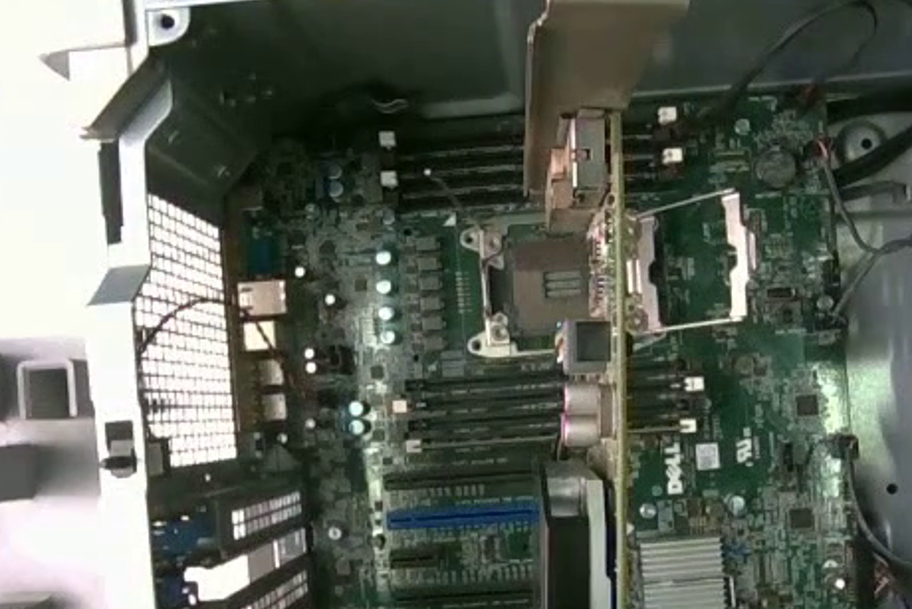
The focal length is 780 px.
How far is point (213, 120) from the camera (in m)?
0.32
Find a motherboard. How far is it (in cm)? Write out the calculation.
Pixel: (429, 350)
Edges: (251, 426), (844, 385)
Span in the image = √((844 - 251)² + (426 - 385)²) = 594 px
Physical span ≈ 31.0 cm
Depth = focal length × physical span / span in the image = 780 × 31.0 / 594 = 40.7 cm
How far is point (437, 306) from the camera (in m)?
0.41
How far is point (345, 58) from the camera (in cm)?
33.5
